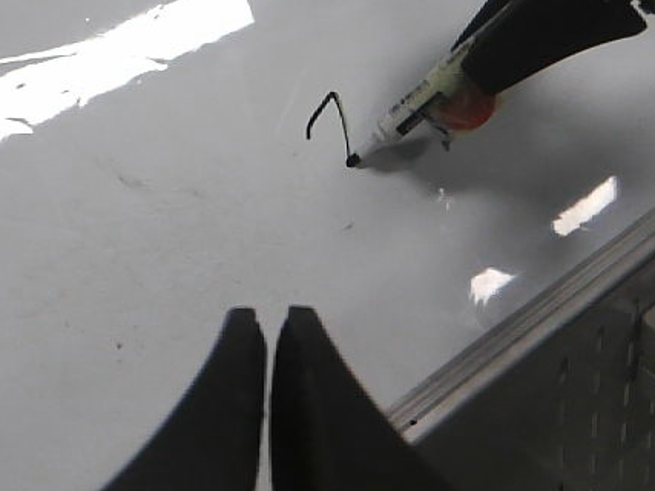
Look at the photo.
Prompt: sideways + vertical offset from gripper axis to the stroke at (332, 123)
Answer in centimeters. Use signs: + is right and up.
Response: (3.5, -4.8)

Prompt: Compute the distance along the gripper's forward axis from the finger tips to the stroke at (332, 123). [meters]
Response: 0.257

